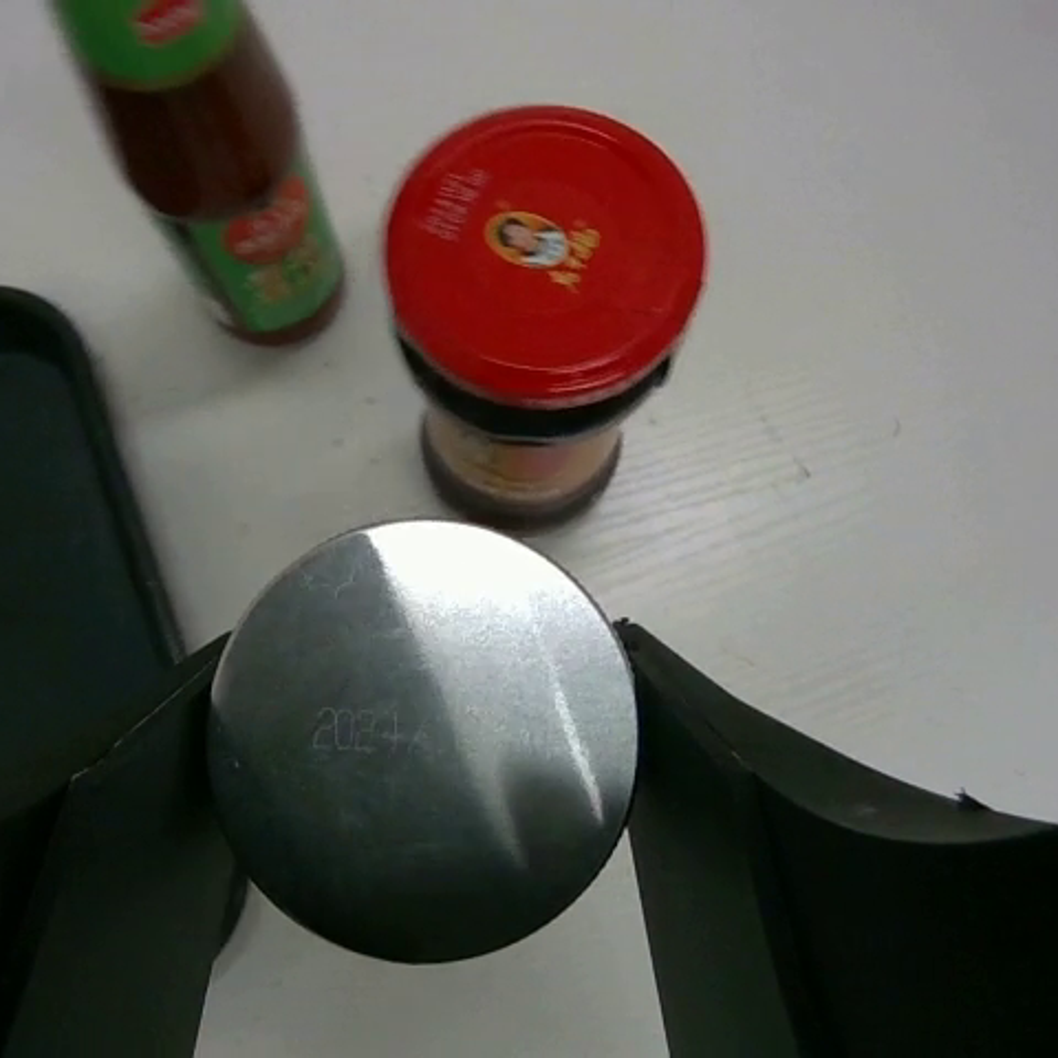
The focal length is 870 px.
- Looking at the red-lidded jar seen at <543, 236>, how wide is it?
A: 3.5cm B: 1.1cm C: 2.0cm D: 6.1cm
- D
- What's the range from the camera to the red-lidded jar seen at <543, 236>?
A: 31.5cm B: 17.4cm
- B
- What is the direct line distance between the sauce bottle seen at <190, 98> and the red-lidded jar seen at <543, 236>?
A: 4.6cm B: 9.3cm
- B
